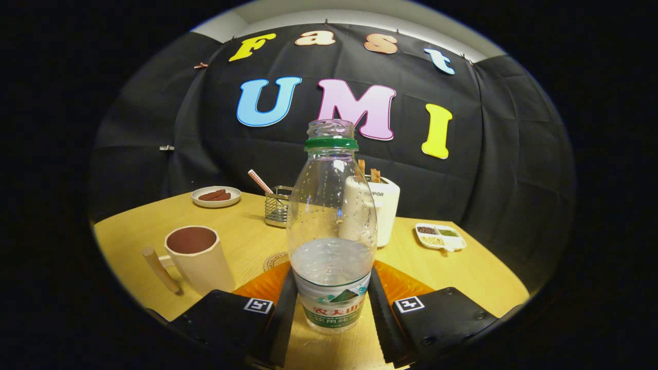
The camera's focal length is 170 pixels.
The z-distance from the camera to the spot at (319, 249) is 9cm.
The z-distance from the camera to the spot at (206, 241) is 17cm.
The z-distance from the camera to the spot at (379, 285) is 10cm.
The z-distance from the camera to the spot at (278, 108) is 62cm.
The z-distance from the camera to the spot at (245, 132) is 66cm.
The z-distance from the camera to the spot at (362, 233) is 10cm.
